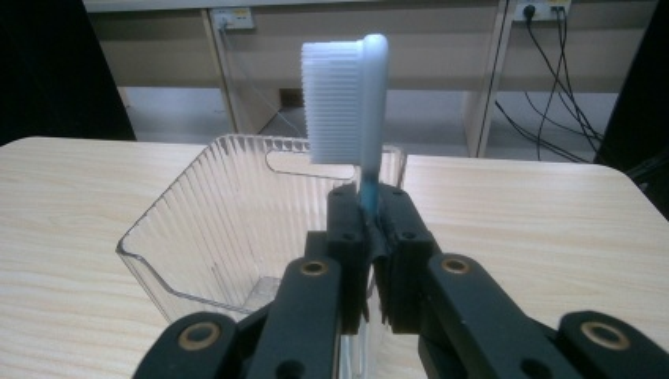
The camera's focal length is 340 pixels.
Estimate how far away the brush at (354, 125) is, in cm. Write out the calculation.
Actual span ≈ 2.0 cm
Edge pixels: (306, 125), (381, 125)
Span in the image = 381 − 306 = 75 px
Depth = focal length × actual span / span in the image = 340 × 2.0 / 75 = 9.1 cm
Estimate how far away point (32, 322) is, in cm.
23.7
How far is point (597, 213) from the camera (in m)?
0.30
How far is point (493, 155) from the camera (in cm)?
161.6
